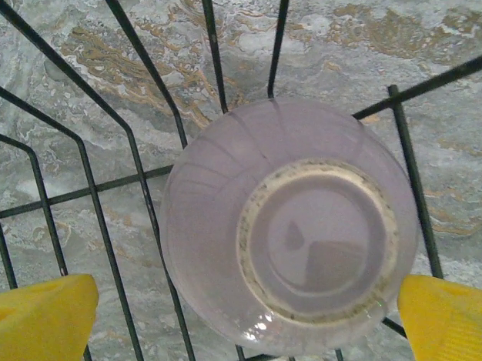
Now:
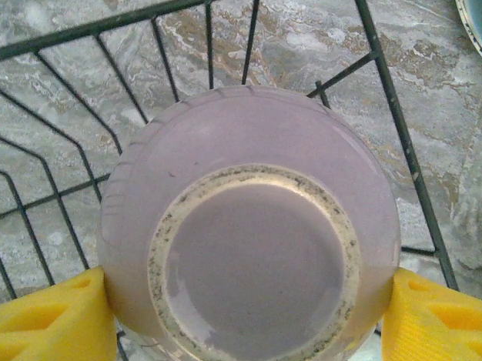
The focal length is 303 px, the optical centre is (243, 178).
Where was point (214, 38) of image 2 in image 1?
[132, 61]
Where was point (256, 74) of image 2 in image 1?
[199, 103]
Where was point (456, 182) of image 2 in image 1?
out of view
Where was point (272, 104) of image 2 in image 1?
moved
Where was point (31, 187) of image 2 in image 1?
out of view
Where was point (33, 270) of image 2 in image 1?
out of view
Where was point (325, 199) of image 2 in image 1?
moved
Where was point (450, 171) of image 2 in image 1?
out of view
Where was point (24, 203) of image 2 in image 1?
out of view
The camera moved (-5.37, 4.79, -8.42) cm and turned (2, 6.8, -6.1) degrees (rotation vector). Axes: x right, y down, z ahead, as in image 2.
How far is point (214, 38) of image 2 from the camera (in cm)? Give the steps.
Same point in image 1: (132, 61)
Lens distortion: small
Without the rotation = (132, 61) rotated by (-2, -6.8, 6.1) degrees = (104, 54)
Shift in x = 104 - 214 = -110 px
Pixels from centre = 104 - 243 = -139 px
Depth = (focal length * move right - pixels from centre * move ahead) / shift = (303 * (-5.37) - (-139) * (-8.42)) / (-110) = (-1627.11 - 1170.38) / (-110) = -2797.49 / (-110) = 25.4 cm
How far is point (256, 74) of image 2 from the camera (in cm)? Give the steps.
Same point in image 1: (199, 103)
Lens distortion: small
Without the rotation = (199, 103) rotated by (-2, -6.8, 6.1) degrees = (170, 106)
Shift in x = 170 - 256 = -86 px
Pixels from centre = 170 - 243 = -73 px
Depth = (focal length * move right - pixels from centre * move ahead) / shift = (303 * (-5.37) - (-73) * (-8.42)) / (-86) = (-1627.11 - 614.66) / (-86) = -2241.77 / (-86) = 26.1 cm
